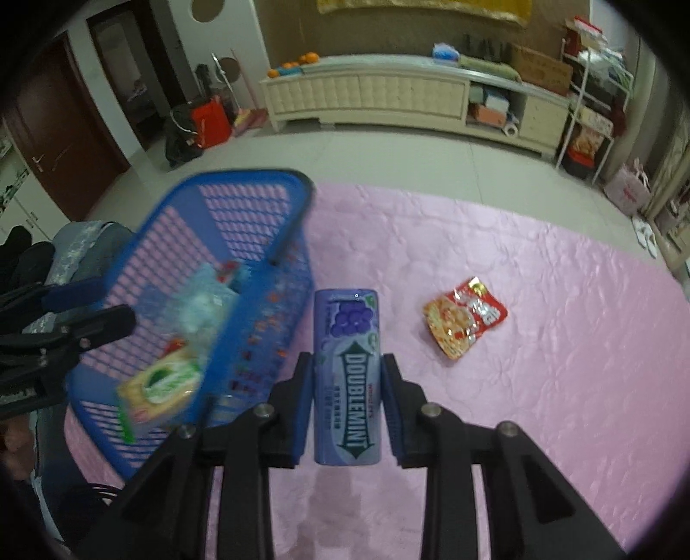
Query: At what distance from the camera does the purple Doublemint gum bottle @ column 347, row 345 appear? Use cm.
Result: ~10.5cm
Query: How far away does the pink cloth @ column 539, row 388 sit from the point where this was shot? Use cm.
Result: ~19.7cm
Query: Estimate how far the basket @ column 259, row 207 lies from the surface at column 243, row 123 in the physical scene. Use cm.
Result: ~175.0cm
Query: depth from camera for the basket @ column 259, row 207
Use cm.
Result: ~23.1cm
